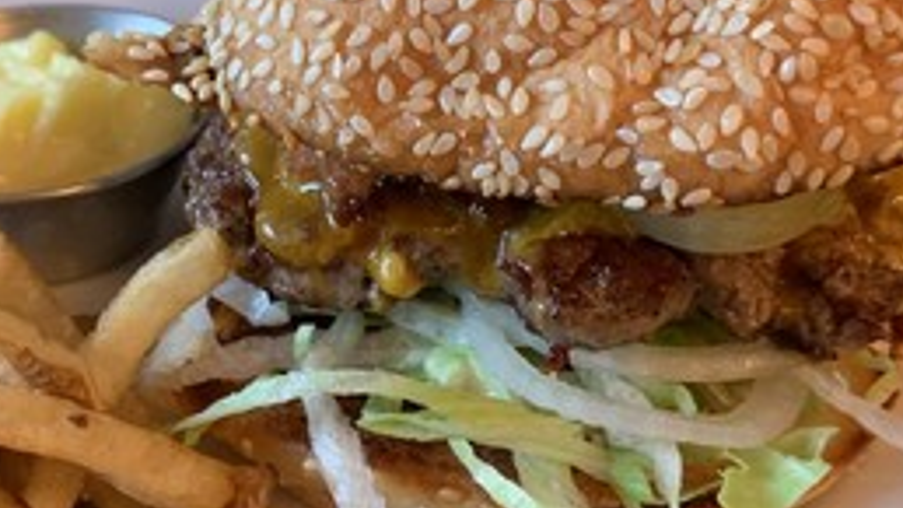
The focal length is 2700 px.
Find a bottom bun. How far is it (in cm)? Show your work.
Pixel: (467, 506)
Edges: (215, 436), (831, 485)
Apparent span = sqrt((831 - 215)^2 + (485 - 436)^2) = 618 px
Real span: about 8.7 cm
Distance from the camera = focal length * real span / apparent span = 2700 * 8.7 / 618 = 38.0 cm
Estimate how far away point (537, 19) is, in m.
0.356
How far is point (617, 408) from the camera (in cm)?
37.1
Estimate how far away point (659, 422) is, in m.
0.368
